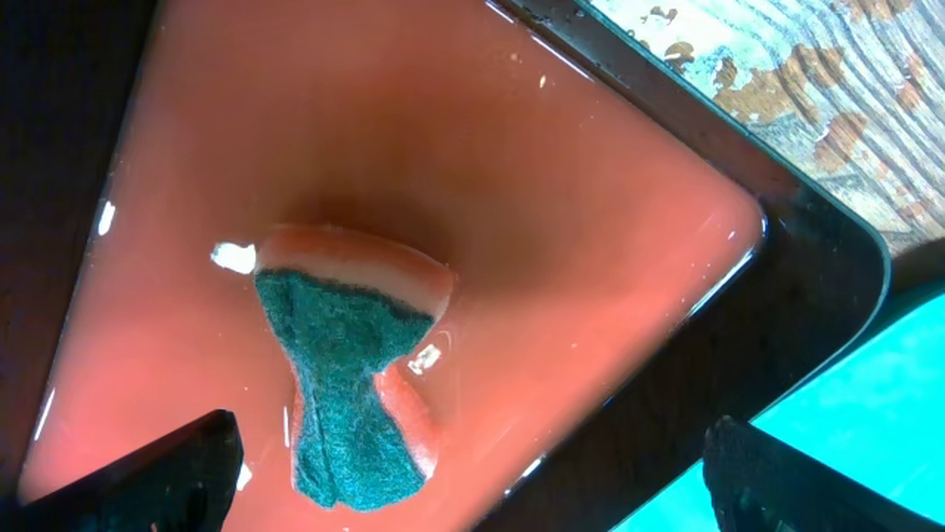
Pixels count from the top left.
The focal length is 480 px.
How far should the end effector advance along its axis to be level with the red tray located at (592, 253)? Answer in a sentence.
To be level with the red tray located at (592, 253), the gripper must still advance 6.4 cm.
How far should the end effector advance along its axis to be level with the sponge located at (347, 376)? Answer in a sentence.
To be level with the sponge located at (347, 376), the gripper must still advance 3.6 cm.
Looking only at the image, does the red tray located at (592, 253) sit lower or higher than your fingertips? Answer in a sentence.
The red tray located at (592, 253) is higher in the image.
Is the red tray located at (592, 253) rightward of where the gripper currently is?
yes
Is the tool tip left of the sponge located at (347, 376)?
no
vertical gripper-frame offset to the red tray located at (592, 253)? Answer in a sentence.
The up/down move of the end effector in its own frame that lines it up with the red tray located at (592, 253) is 1.1 cm up.
